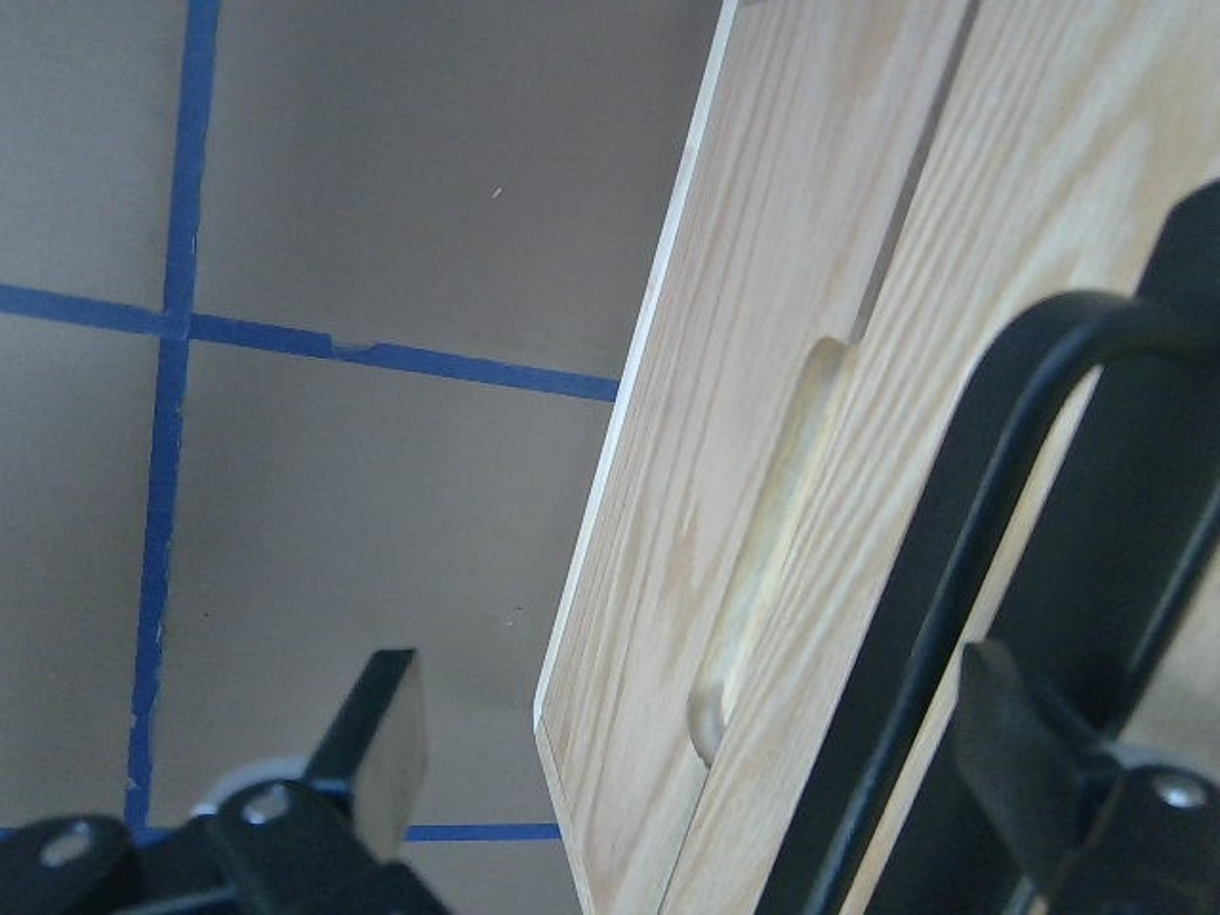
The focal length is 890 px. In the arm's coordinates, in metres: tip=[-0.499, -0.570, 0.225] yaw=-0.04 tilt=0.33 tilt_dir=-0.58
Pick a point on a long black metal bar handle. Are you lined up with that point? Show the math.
Long black metal bar handle: at (1077, 332)
Spot straight below the gripper: (510, 359)
Offset right in the picture ≈ 0.043 m
Offset up in the picture ≈ 0.065 m
Picture right, in the arm's axes = (cos(yaw), sin(yaw)) = (cos(-0.04), sin(-0.04)) = (0.999, -0.040)
Picture up, in the arm's axes = (-sin(yaw), cos(yaw)) = (0.040, 0.999)
Move = offset right · picture right + offset up · picture up = 0.043 · (0.999, -0.040) + 0.065 · (0.040, 0.999) = (0.046, 0.063) m
New position = tip + move = (-0.499, -0.570) + (0.046, 0.063) = (-0.453, -0.507) m
Length of the move = √(0.046² + 0.063²) = 0.078 m
Lined up (within 0.02 m)? 0.078 ≥ 0.02, so no
